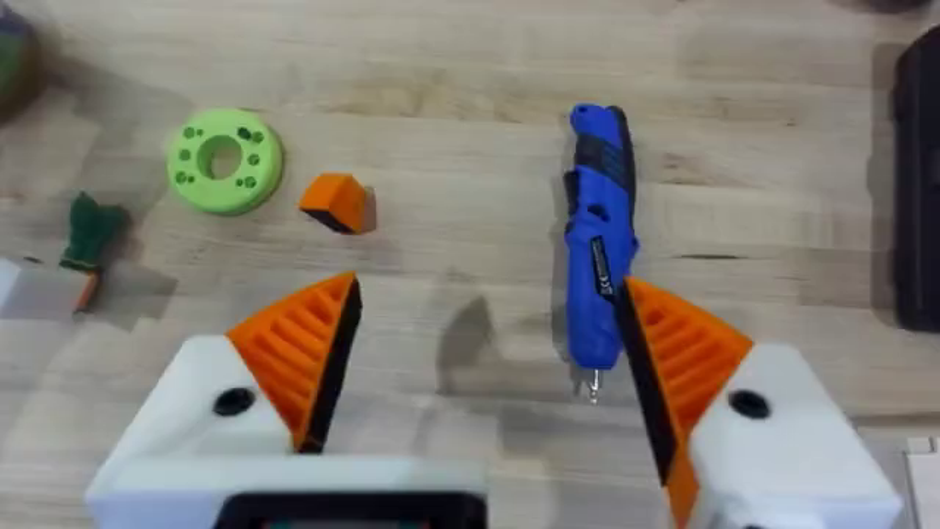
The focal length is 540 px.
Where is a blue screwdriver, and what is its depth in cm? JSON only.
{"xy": [602, 241], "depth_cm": 39.1}
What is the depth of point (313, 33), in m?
0.471
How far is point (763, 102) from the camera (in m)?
0.447
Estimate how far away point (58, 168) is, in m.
0.462
